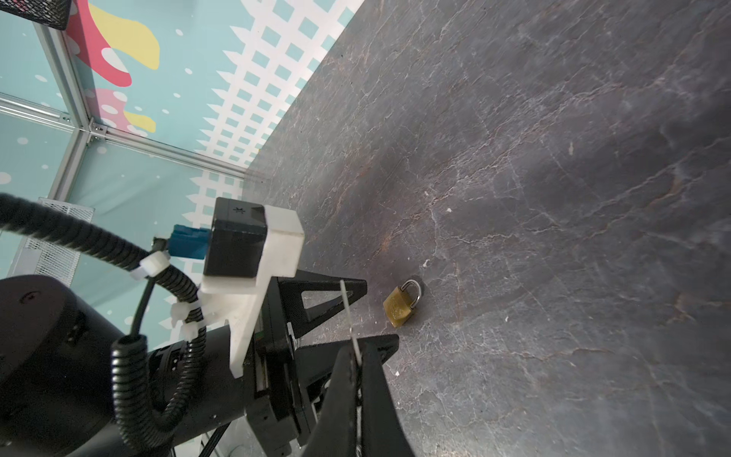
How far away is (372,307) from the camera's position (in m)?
0.268

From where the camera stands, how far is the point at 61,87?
573mm

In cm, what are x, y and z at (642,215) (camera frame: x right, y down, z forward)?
(14.0, -0.1, 12.7)

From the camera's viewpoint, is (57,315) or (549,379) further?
(549,379)

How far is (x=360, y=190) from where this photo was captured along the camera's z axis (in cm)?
32.1

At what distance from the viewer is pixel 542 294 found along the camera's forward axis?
0.503 feet

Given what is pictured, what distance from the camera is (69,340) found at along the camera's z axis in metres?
0.107

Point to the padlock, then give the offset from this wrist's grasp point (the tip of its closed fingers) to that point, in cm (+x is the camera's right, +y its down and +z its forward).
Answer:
(402, 306), offset (3.8, 2.1, 12.8)

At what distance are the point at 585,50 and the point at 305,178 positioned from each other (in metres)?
0.389

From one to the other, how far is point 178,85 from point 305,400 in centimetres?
73.2

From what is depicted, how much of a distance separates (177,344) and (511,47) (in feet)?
1.023

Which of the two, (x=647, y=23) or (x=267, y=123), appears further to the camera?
(x=267, y=123)

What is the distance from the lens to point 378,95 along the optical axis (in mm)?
328

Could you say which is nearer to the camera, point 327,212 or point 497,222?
point 497,222

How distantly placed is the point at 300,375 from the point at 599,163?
20.3 cm

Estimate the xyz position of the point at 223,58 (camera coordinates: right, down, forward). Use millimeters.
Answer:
(-290, -321, 548)

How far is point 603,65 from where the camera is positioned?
0.492 feet

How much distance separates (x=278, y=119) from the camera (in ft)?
2.343
